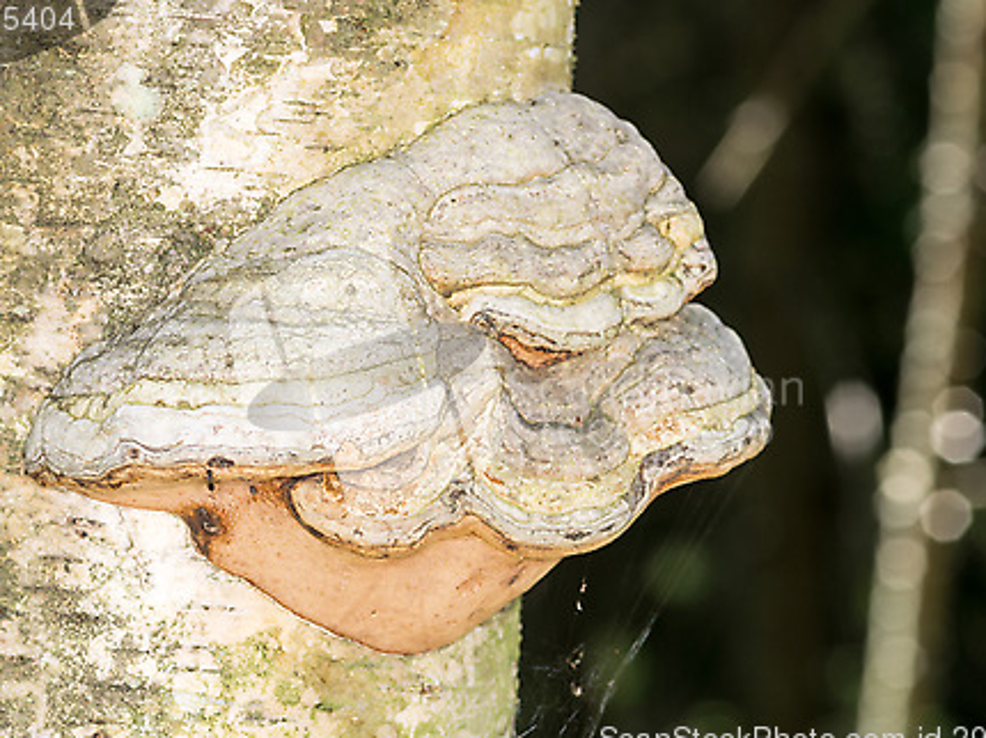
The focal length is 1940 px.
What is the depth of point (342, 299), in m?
0.47
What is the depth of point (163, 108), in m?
0.49
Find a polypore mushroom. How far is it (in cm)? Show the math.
Pixel: (425, 377)
Endpoints: (40, 480), (714, 273)
Span in pixels = √((714 - 40)² + (480 - 273)²) = 705 px
Actual span ≈ 18.0 cm
Depth = focal length × actual span / span in pixels = 1940 × 18.0 / 705 = 49.5 cm
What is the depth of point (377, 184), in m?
0.49
